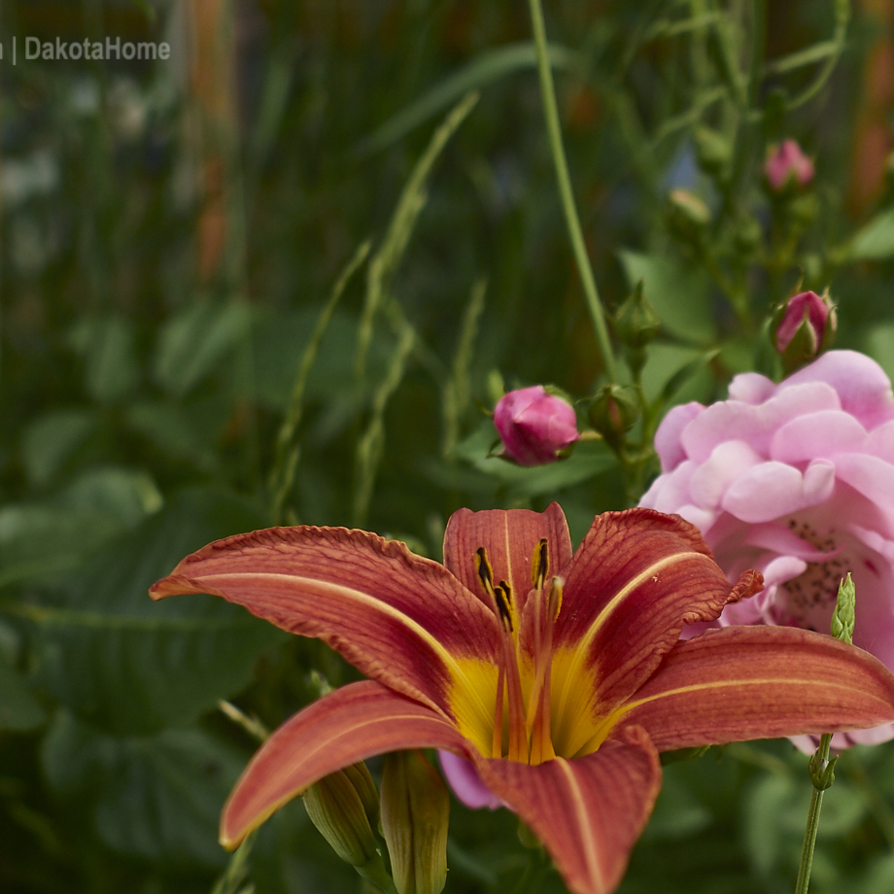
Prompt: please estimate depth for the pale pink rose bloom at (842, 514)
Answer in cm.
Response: 29

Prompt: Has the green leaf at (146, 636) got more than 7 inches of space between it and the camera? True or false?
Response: True

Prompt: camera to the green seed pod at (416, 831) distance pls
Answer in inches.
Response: 10

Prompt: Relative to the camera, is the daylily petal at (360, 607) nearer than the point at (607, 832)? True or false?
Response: False

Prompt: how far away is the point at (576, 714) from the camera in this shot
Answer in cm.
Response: 28

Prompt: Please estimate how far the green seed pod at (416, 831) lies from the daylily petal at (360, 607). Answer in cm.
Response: 4

